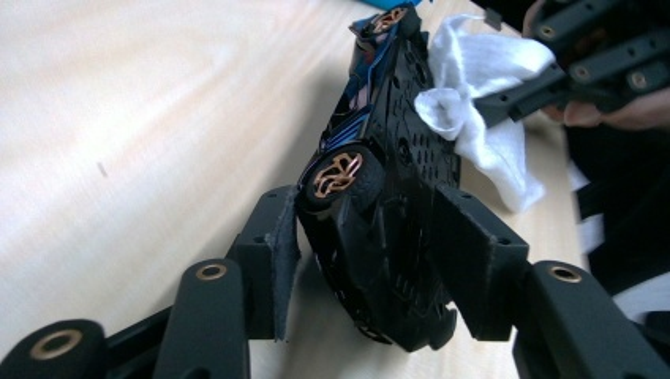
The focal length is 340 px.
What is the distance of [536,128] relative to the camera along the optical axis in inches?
10.64

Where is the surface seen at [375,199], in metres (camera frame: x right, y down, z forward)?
(0.010, 0.003, 0.088)

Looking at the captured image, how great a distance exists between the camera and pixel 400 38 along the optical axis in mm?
129

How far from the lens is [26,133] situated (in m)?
0.114

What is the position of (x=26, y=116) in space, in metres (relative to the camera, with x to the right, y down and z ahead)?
(-0.106, -0.025, 0.117)

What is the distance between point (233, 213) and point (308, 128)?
62 mm

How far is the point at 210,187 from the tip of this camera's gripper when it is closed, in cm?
5.9

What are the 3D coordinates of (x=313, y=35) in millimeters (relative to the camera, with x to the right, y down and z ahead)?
(-14, -98, 217)

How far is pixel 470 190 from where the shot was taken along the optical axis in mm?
191

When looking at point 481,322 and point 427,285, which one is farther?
point 427,285

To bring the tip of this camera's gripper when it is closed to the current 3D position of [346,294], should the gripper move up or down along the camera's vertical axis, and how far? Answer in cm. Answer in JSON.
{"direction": "down", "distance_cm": 1.8}

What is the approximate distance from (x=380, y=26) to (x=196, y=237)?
10.9 centimetres

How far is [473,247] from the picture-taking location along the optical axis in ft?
0.242

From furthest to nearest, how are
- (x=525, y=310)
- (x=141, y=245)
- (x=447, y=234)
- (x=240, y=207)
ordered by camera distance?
(x=240, y=207), (x=141, y=245), (x=447, y=234), (x=525, y=310)

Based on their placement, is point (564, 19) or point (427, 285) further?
point (564, 19)

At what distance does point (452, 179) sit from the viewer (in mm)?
130

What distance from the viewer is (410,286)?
89 mm

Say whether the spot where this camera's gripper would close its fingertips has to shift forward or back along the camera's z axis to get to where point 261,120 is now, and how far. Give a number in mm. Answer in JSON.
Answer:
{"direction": "forward", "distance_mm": 45}

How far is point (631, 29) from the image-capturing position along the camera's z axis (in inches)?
6.03

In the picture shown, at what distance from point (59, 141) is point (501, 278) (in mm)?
141

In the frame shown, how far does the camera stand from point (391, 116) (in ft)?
0.351

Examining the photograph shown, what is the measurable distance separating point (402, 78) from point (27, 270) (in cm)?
12.7

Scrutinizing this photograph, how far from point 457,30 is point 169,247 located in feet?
0.455

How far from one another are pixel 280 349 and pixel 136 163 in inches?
3.25

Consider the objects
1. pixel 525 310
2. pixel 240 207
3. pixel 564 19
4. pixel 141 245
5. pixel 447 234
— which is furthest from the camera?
pixel 564 19

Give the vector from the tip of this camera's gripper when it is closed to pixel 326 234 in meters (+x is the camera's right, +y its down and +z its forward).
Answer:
(-0.012, 0.003, -0.031)

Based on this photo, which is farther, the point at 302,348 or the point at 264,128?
the point at 264,128
